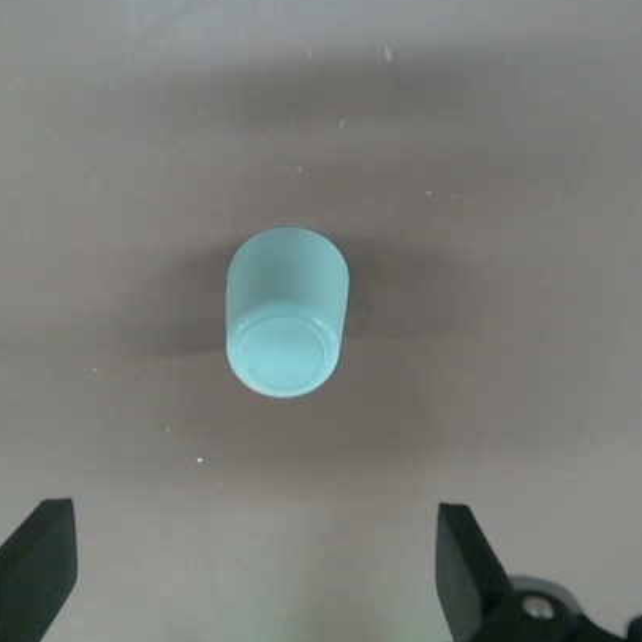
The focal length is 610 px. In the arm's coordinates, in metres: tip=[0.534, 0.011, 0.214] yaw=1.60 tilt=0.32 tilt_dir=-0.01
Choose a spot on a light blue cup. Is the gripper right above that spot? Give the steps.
Light blue cup: at (287, 291)
Where the gripper would land: (281, 280)
Gap right in the image: about 0.003 m
Gap up in the image: about -0.003 m
Image right, in the arm's axes = (cos(yaw), sin(yaw)) = (cos(1.60), sin(1.60)) = (-0.029, 1.000)
Image up, in the arm's axes = (-sin(yaw), cos(yaw)) = (-1.000, -0.029)
Move = gap right * image right + gap up * image up = 0.003 * (-0.029, 1.000) + (-0.003) * (-1.000, -0.029) = (0.003, 0.003) m
Target = tip + move = (0.534, 0.011) + (0.003, 0.003) = (0.537, 0.014) m
Distance to move = sqrt(0.003^2 + 0.003^2) = 0.004 m
Lined up (within 0.02 m)? 0.004 < 0.02, so yes
